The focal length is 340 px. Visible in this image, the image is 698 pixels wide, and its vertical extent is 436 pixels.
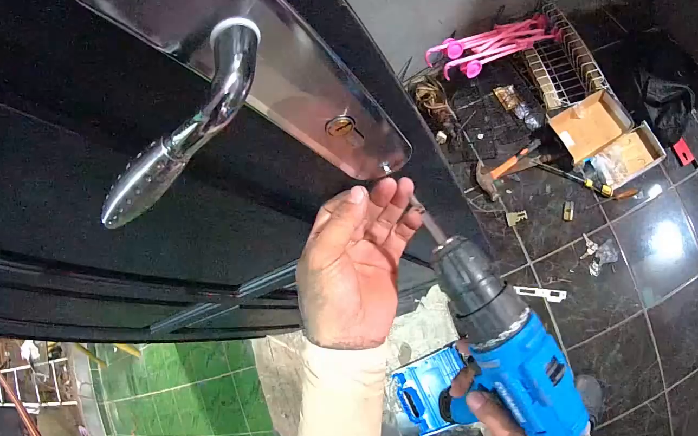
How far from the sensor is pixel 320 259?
0.225 meters

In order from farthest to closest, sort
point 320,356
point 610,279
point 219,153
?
point 610,279
point 219,153
point 320,356

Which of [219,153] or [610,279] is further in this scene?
[610,279]

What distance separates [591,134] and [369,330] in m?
1.062

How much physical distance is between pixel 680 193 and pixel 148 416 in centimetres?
300.8

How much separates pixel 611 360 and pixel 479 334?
946 millimetres

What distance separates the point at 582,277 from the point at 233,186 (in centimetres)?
98.7

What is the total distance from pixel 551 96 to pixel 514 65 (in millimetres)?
183

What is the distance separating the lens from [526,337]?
177mm

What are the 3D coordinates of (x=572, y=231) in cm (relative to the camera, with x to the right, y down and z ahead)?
(69.4, 3.1, 87.3)

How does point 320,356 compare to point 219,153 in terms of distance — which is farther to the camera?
point 219,153

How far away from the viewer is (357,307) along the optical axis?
22.7 centimetres

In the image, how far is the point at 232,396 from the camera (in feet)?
4.410

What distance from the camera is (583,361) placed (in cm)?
75.9

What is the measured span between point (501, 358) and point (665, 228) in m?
1.083

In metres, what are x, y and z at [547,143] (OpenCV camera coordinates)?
(0.651, -0.258, 0.950)

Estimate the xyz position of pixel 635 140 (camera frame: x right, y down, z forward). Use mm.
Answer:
(949, -286, 793)

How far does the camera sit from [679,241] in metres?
0.704

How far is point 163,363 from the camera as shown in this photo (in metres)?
1.591

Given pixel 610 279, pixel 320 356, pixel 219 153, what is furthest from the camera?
pixel 610 279

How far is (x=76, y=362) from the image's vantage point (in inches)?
76.27

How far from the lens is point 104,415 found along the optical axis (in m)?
1.885
